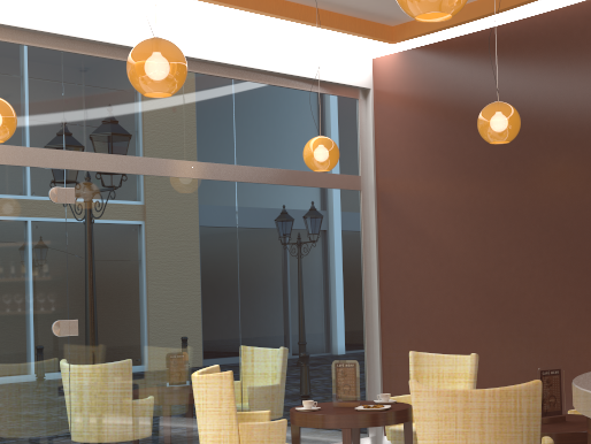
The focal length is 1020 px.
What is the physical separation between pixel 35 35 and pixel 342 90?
10.4ft

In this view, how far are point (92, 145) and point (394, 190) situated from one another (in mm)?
3095

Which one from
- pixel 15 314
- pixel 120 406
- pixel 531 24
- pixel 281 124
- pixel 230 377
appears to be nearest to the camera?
pixel 230 377

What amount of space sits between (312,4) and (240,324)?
2840mm

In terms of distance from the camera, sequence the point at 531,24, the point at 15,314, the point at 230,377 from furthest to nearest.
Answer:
the point at 531,24, the point at 15,314, the point at 230,377

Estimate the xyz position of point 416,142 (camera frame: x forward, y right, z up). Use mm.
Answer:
(9614, 1147, 753)

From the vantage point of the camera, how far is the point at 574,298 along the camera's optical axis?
322 inches

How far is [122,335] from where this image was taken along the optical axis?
8.07 meters

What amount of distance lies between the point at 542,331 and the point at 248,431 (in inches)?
121

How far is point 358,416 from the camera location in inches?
267

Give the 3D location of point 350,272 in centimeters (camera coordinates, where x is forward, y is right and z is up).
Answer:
(979, 53, -48)

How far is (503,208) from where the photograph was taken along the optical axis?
882 cm

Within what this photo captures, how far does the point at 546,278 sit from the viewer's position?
8.42m

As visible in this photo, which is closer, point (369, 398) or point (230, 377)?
point (230, 377)

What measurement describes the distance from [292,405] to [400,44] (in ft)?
11.8

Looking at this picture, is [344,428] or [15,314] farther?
[15,314]

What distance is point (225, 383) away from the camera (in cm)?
656

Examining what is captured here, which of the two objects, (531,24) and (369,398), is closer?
(531,24)

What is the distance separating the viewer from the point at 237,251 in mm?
8904

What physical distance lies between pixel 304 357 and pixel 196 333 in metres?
1.24

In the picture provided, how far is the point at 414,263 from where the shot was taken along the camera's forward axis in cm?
959

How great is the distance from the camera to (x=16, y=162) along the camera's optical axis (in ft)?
24.9

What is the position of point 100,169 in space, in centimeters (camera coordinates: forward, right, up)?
(805, -151, 40)
